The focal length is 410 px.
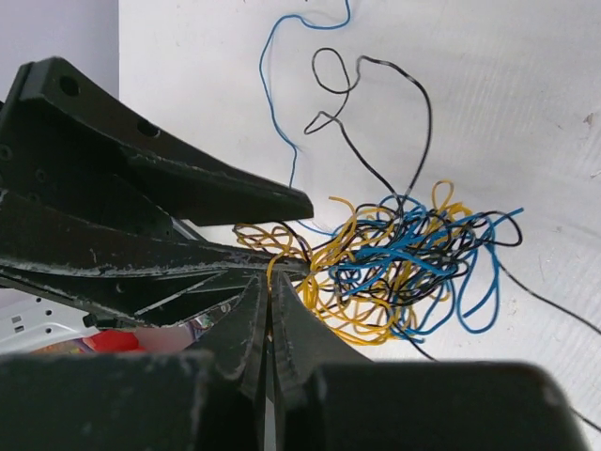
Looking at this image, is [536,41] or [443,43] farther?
[443,43]

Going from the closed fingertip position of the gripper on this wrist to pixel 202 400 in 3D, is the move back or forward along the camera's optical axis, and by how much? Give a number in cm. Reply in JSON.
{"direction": "back", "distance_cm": 11.7}

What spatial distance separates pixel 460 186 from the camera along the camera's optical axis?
273 mm

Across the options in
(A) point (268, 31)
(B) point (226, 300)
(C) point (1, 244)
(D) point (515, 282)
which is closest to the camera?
(C) point (1, 244)

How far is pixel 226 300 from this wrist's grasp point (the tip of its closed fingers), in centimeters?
5.0

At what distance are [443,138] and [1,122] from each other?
244 millimetres

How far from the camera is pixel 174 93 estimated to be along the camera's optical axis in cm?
49.3

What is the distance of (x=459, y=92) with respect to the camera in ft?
0.860

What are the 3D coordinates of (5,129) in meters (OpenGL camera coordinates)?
(-0.099, 0.032, -0.128)

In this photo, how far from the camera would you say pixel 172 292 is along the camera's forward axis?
17.2cm

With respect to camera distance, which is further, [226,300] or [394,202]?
[394,202]

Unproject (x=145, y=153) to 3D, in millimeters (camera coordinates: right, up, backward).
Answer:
(-61, 28, -153)

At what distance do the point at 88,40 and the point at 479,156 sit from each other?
0.615m

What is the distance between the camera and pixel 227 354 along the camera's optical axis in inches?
2.88

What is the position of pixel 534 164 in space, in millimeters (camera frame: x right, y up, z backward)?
(134, 35, -242)

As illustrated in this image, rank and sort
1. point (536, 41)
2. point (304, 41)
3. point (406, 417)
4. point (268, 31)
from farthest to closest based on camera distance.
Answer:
1. point (268, 31)
2. point (304, 41)
3. point (536, 41)
4. point (406, 417)

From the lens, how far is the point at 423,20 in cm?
26.9

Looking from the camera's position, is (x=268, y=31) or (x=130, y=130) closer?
(x=130, y=130)

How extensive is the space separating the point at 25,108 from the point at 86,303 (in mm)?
73

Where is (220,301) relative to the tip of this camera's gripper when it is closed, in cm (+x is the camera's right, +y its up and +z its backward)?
(-2.6, -1.7, -4.0)

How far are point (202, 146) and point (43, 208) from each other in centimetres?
36.1

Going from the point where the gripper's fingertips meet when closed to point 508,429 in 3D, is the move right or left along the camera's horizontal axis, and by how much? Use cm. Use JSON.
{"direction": "right", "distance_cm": 2.7}

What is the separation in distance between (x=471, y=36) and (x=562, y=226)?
124 mm

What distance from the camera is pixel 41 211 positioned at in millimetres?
123

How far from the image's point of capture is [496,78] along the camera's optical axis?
24.7cm

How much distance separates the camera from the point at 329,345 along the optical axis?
3.16 inches

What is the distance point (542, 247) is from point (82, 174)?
24.9 centimetres
